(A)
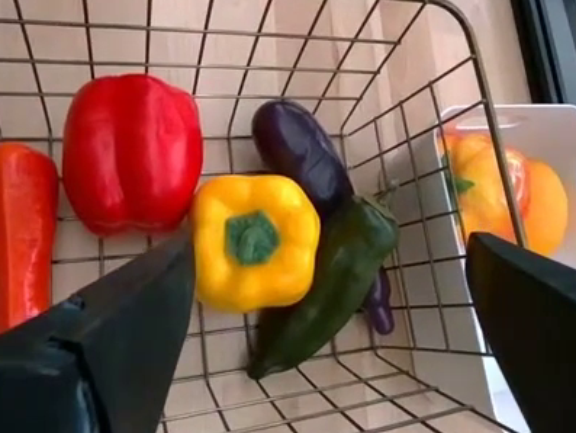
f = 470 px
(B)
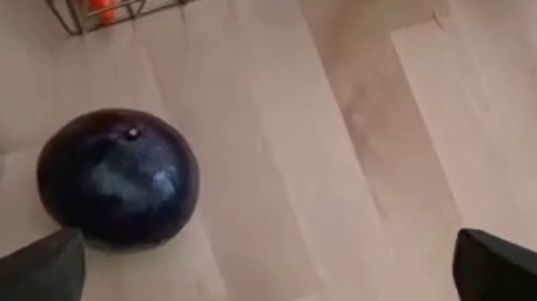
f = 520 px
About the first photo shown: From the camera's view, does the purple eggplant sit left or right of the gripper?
right
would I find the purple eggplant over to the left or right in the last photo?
left
